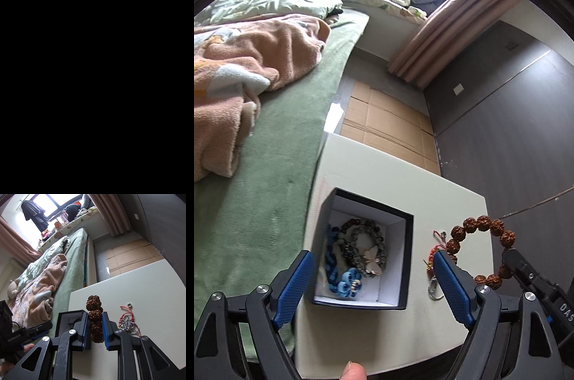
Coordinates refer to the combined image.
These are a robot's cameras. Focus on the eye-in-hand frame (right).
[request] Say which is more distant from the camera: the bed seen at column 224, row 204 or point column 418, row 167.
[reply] point column 418, row 167
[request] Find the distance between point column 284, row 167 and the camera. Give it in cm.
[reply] 21.1
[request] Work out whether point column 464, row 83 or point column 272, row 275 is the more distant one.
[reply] point column 464, row 83
